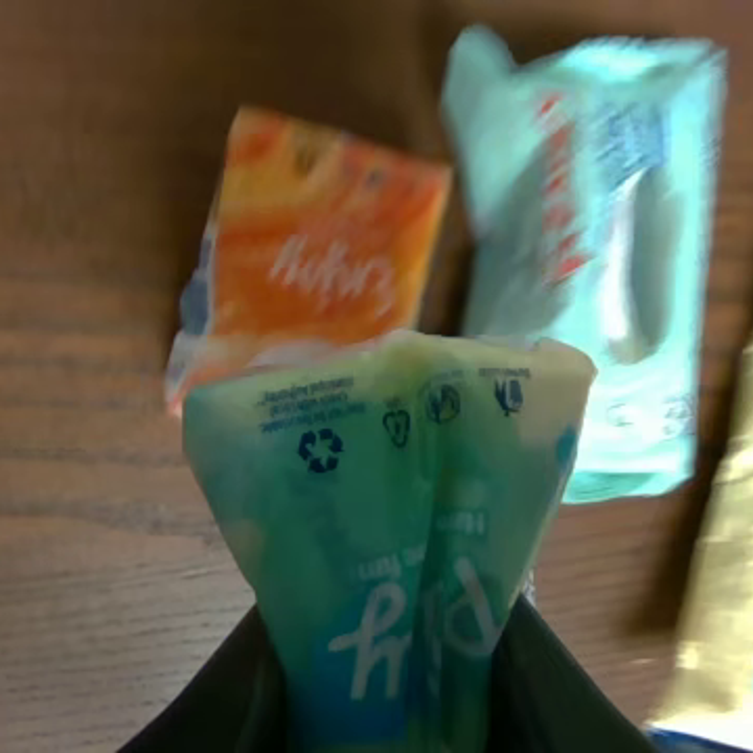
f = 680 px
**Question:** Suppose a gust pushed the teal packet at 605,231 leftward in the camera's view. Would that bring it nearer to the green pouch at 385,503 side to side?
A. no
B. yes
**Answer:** B

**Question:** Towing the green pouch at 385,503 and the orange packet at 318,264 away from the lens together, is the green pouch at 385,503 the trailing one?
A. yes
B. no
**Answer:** A

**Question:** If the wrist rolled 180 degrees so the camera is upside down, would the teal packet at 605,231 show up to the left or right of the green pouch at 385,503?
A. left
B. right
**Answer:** A

